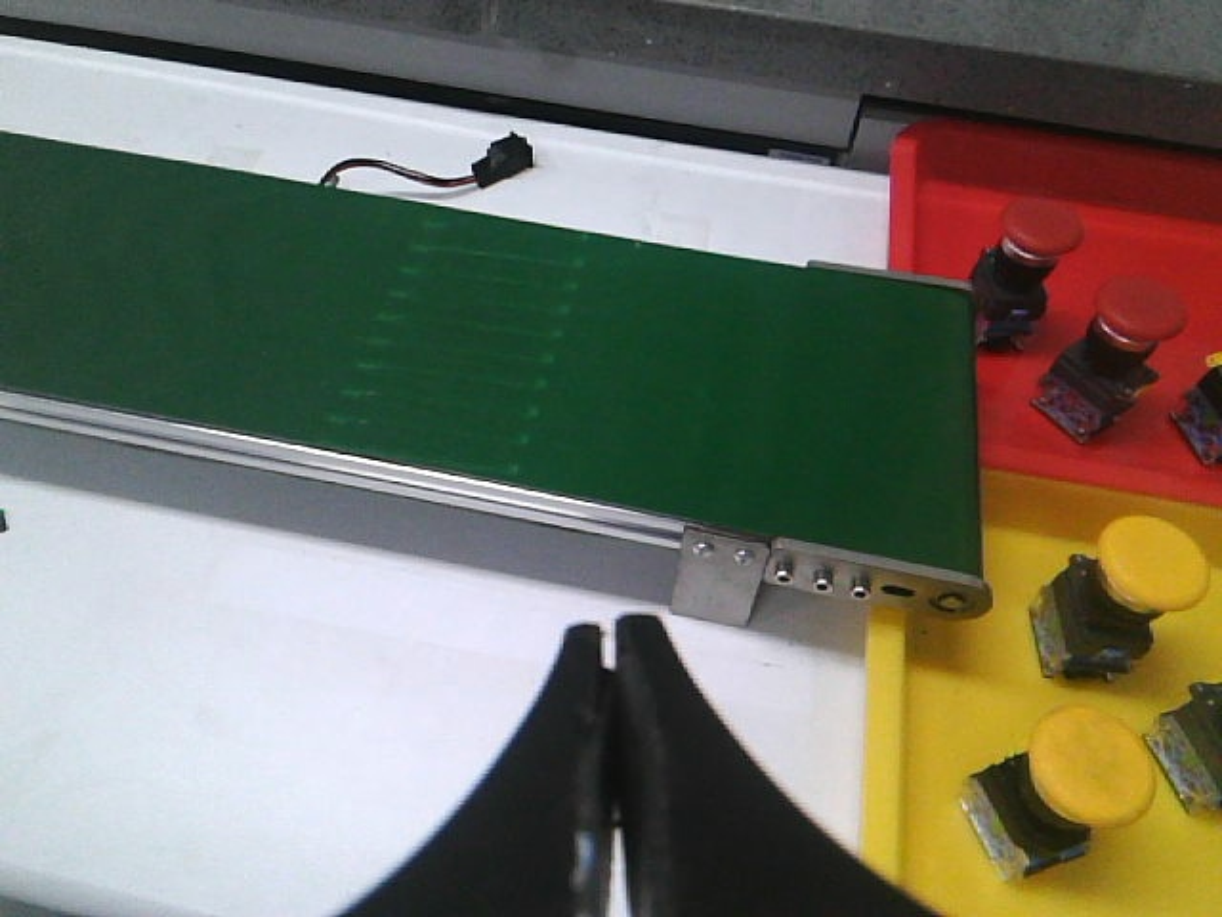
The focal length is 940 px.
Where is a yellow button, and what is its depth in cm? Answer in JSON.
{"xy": [1093, 772], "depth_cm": 29.5}
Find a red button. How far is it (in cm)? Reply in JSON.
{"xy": [1045, 228], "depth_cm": 44.5}
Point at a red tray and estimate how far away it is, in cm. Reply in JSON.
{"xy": [1148, 205], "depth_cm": 56.3}
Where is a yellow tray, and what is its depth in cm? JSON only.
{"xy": [961, 692], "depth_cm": 38.9}
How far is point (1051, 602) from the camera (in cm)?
39.1
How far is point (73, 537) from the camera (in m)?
0.42
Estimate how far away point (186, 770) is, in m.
0.36
